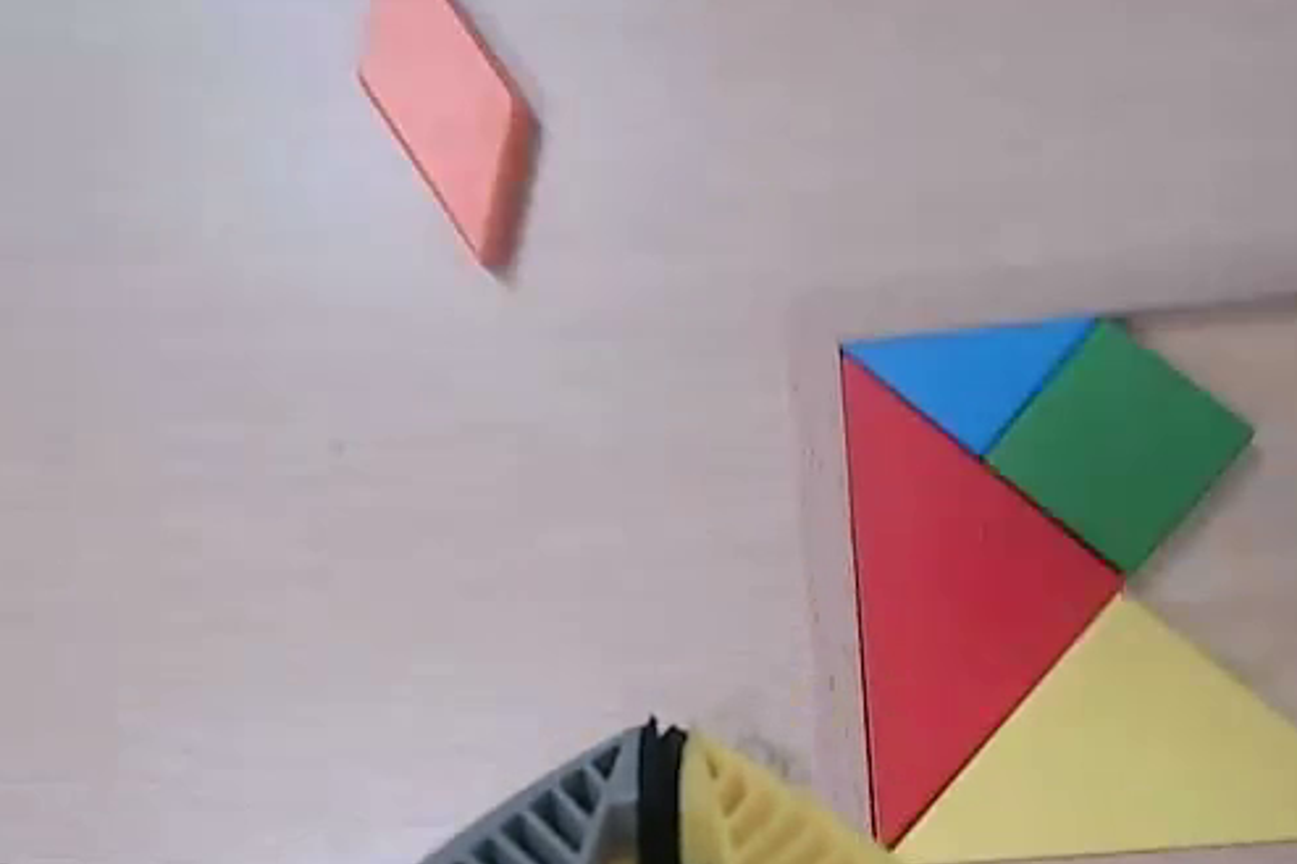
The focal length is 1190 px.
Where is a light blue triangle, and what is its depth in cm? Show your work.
Pixel: (972, 376)
Opposite edges: (969, 330), (982, 453)
Span in the image = √((982 - 969)² + (453 - 330)²) = 124 px
Real span ≈ 2.4 cm
Depth = focal length · real span / span in the image = 1190 · 2.4 / 124 = 23.0 cm
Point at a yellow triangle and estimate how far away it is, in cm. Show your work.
Pixel: (1143, 749)
Opposite edges: (1143, 606), (1159, 849)
Span in the image = √((1159 - 1143)² + (849 - 606)²) = 244 px
Real span ≈ 4.6 cm
Depth = focal length · real span / span in the image = 1190 · 4.6 / 244 = 22.4 cm
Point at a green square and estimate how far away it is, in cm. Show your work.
Pixel: (1119, 442)
Opposite edges: (1046, 385), (1197, 508)
Span in the image = √((1197 - 1046)² + (508 - 385)²) = 195 px
Real span ≈ 3.6 cm
Depth = focal length · real span / span in the image = 1190 · 3.6 / 195 = 22.0 cm
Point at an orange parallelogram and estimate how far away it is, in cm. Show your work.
Pixel: (447, 108)
Opposite edges: (402, 146), (511, 73)
Span in the image = √((511 - 402)² + (146 - 73)²) = 131 px
Real span ≈ 2.7 cm
Depth = focal length · real span / span in the image = 1190 · 2.7 / 131 = 24.5 cm
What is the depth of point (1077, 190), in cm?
23.4
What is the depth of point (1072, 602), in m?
0.228
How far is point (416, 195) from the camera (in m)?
0.251
